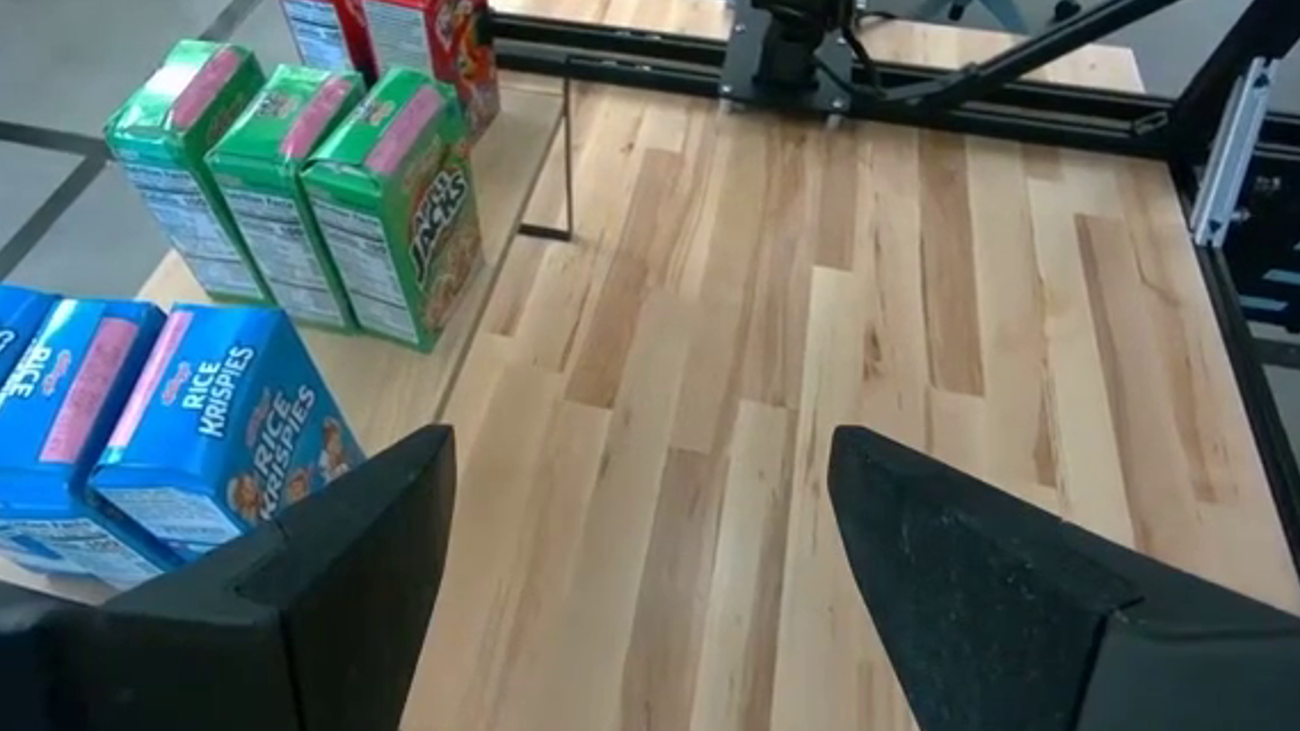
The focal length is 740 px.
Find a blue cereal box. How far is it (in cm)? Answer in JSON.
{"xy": [231, 439], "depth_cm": 23.8}
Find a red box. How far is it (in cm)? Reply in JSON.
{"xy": [330, 39], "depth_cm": 42.9}
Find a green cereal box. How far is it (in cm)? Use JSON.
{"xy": [384, 179], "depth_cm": 30.6}
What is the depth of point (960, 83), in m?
0.687
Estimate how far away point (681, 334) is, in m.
0.586
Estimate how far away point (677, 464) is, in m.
0.521
